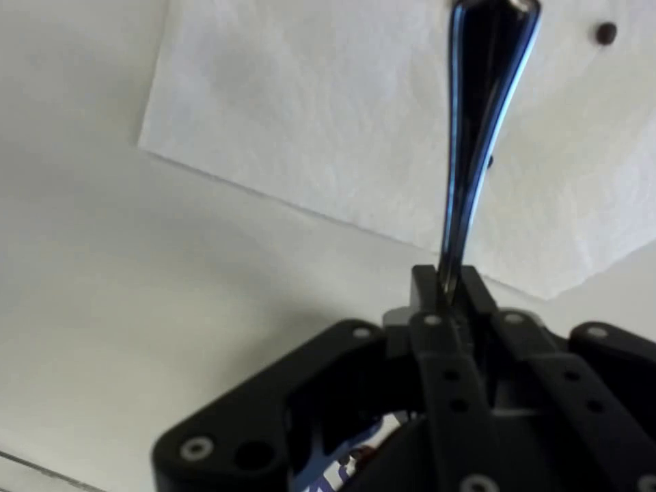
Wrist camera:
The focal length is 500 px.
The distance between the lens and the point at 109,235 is 248 mm.
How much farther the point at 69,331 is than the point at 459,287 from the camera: 123 mm.
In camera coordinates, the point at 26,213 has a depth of 243 mm.
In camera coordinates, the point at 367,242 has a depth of 247 mm.
